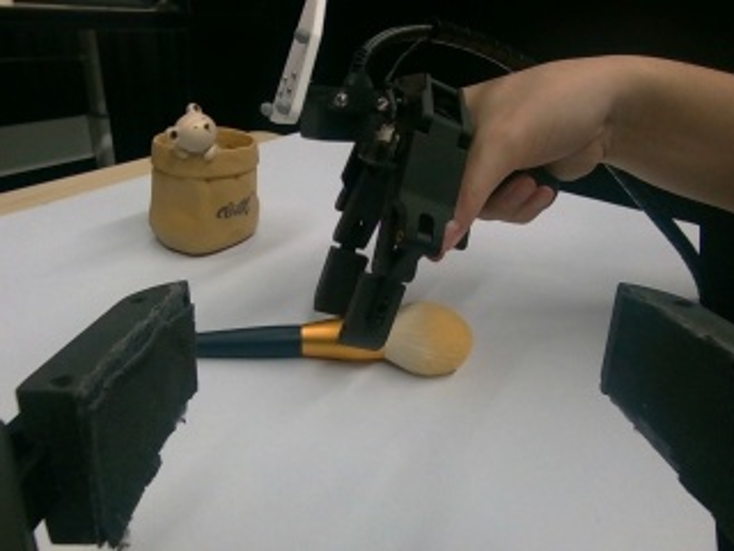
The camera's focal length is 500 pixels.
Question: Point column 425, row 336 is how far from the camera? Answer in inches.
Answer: 10.8 in

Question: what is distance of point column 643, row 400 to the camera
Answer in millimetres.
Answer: 89 mm

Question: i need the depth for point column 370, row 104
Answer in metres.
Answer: 0.225 m

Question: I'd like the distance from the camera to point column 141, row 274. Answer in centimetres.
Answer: 34.0 cm

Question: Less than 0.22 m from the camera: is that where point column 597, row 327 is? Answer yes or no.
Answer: No

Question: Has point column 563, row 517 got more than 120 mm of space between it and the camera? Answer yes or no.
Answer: Yes

